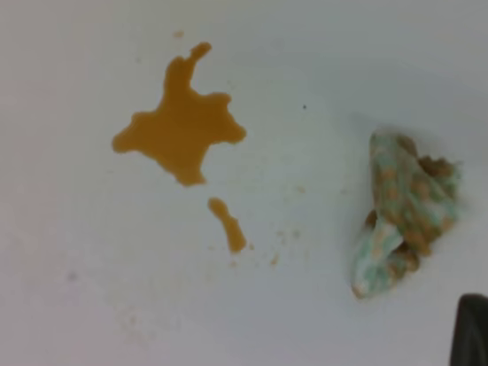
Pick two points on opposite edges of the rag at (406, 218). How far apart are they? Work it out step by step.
True span ~ 5.9 cm
Endpoints: (368, 213), (452, 225)
Span in the image = sqrt((452 - 368)**2 + (225 - 213)**2) = 85 px
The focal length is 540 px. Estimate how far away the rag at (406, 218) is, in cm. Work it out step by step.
Distance from the camera = focal length * true span / span in the image = 540 * 5.9 / 85 = 37.5 cm
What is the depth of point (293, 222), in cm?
40.0
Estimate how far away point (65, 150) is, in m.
0.42
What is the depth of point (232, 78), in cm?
44.8
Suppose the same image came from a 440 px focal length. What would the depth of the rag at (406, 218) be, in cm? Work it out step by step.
Distance from the camera = focal length * true span / span in the image = 440 * 5.9 / 85 = 30.5 cm
